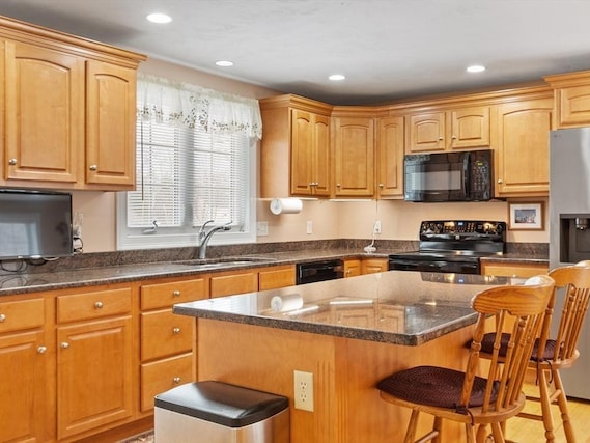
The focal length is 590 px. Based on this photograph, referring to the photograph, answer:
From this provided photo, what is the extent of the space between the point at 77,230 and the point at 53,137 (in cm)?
70

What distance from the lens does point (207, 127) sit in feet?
15.0

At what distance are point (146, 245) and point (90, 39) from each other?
1432 millimetres

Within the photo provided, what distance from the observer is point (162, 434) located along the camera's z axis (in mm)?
1924

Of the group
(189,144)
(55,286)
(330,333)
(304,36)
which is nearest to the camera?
(330,333)

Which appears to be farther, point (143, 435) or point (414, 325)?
point (143, 435)

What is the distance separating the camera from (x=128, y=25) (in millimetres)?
3531

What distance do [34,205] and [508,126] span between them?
11.5ft

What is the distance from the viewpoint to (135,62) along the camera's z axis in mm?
3650

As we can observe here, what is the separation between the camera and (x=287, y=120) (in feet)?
16.2

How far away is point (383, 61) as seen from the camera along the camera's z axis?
14.3ft

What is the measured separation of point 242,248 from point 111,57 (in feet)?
6.41

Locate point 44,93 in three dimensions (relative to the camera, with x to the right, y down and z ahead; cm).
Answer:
(-135, -68, 319)

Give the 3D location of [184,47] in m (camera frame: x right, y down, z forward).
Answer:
(-0.75, -1.17, 3.98)

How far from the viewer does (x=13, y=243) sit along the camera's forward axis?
3288 mm

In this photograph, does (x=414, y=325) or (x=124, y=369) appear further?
(x=124, y=369)

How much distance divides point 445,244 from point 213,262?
2.15m

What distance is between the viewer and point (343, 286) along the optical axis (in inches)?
104

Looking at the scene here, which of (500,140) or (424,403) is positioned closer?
(424,403)

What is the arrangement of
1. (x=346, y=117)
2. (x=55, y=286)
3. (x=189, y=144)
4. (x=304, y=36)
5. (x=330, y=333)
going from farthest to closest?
(x=346, y=117), (x=189, y=144), (x=304, y=36), (x=55, y=286), (x=330, y=333)

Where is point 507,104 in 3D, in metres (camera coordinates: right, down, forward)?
(1.70, -0.94, 4.69)

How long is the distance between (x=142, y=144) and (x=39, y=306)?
5.36 ft

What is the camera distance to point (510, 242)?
500cm
